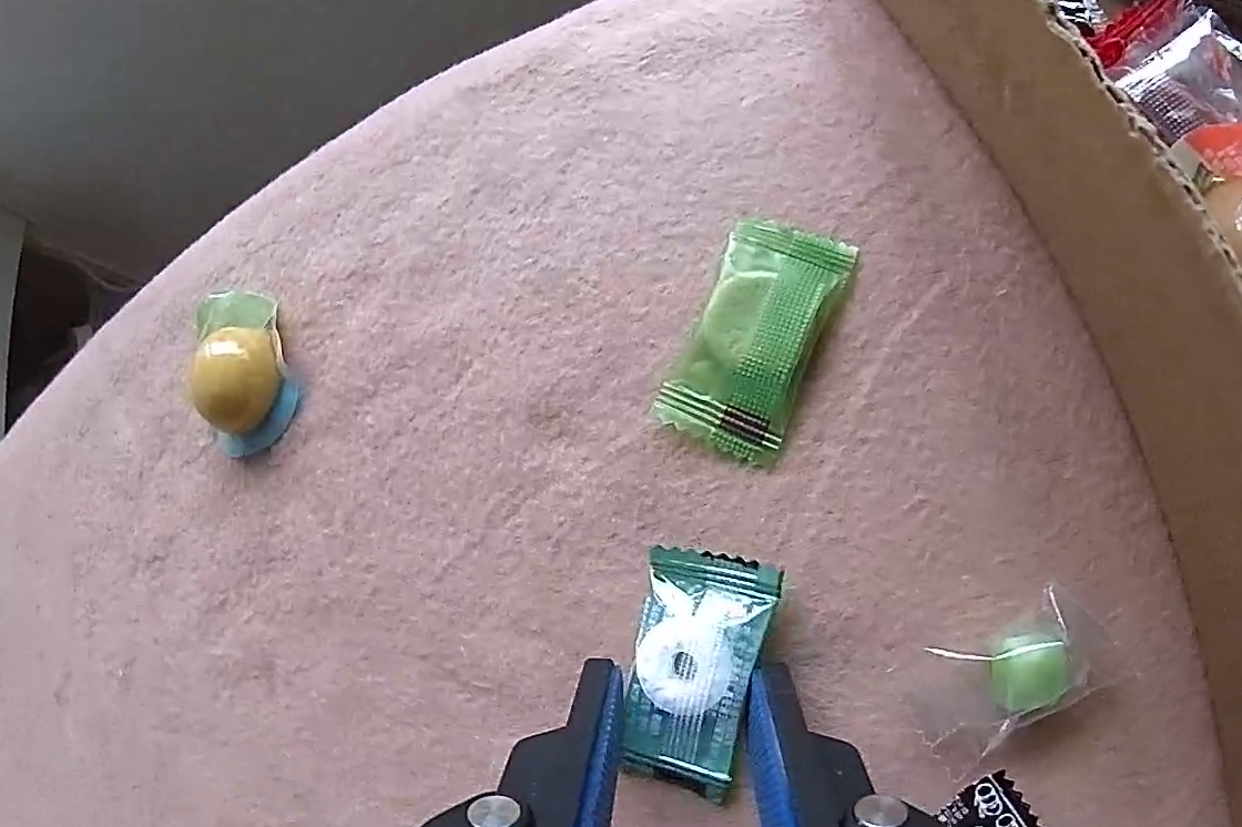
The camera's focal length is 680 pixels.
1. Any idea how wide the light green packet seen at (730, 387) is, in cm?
2.2 cm
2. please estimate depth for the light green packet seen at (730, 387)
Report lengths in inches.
5.0 in
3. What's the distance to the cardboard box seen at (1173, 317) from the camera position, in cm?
7.4 cm
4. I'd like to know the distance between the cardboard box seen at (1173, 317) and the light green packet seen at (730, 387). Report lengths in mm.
80 mm
